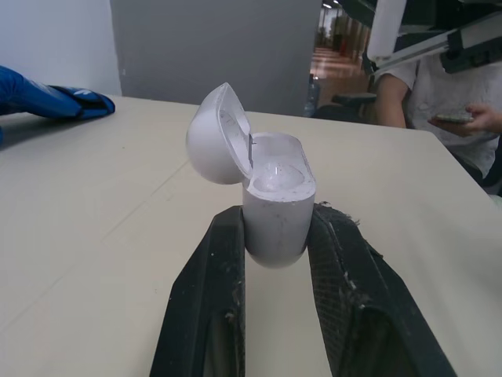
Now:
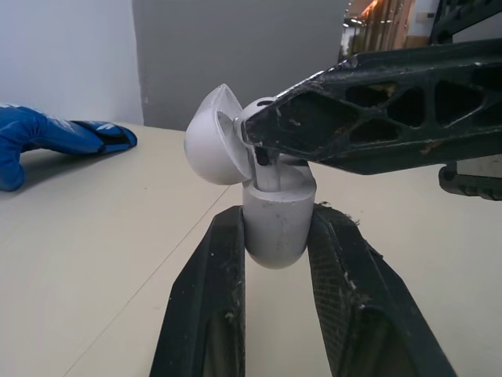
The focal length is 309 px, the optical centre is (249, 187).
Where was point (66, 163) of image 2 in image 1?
[43, 127]
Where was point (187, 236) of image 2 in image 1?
[169, 193]
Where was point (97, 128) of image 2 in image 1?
[74, 93]
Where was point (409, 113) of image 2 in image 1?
moved
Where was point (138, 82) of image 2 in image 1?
[115, 50]
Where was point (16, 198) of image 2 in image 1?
out of view
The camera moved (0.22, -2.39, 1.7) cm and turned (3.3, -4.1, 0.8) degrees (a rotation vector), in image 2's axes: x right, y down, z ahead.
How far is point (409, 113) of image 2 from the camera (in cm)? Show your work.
In image 1: it moved, so can't triangulate
Estimated depth ≈ 6.2 cm
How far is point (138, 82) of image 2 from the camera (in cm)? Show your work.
In image 1: (115, 50)
Lens distortion: small
Without the rotation = (115, 50) rotated by (-3.3, 4.1, -0.8) degrees = (142, 76)
Shift in y = 76 − 82 = -6 px, too small to triangulate
Estimated depth ≈ 83.5 cm
